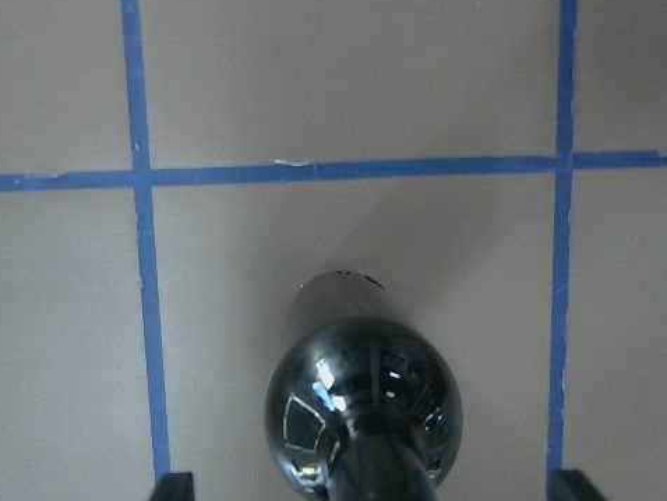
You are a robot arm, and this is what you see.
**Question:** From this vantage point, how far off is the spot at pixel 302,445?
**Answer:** Depth: 21.9 centimetres.

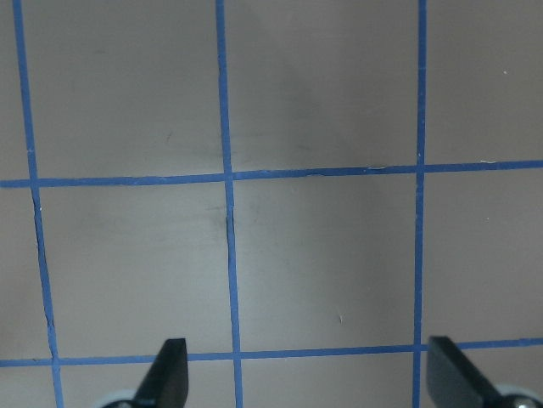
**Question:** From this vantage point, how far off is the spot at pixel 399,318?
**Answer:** Depth: 51.5 centimetres.

